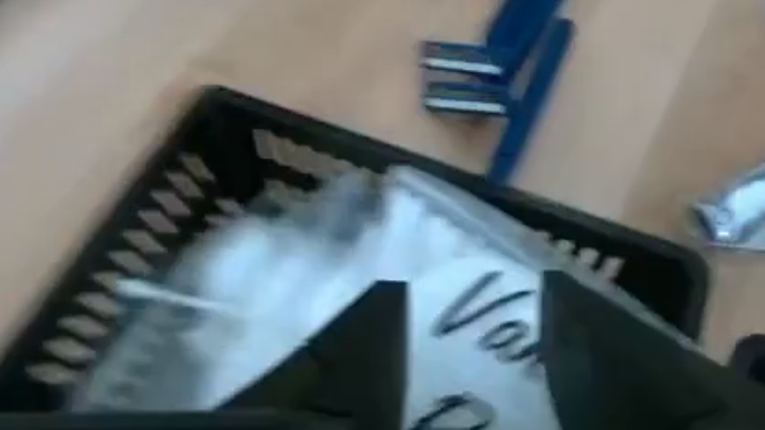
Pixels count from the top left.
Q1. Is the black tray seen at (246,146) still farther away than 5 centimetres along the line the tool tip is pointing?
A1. Yes

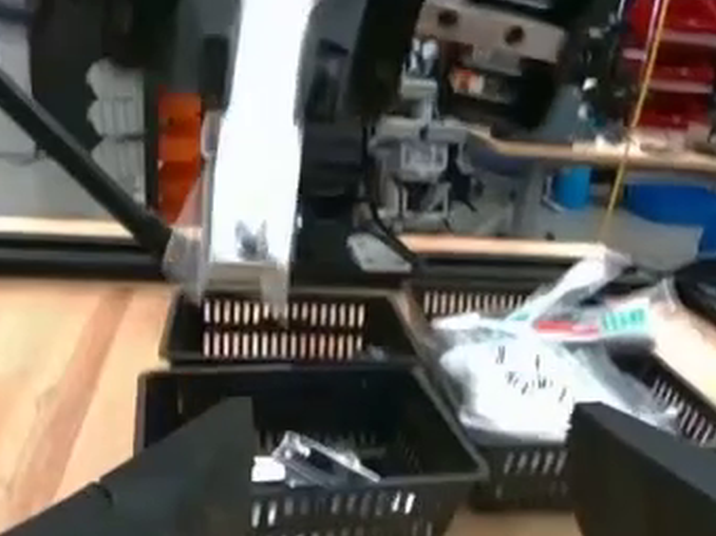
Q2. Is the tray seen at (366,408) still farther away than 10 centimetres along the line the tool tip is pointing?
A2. Yes

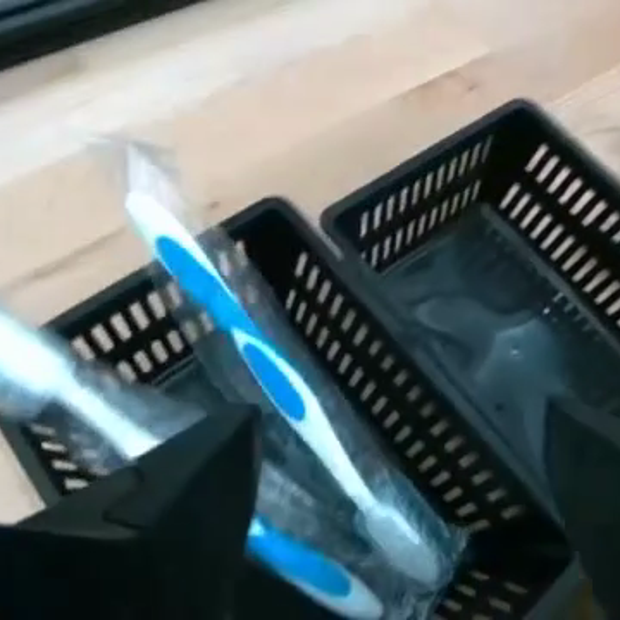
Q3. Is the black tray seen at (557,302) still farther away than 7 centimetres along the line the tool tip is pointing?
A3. Yes

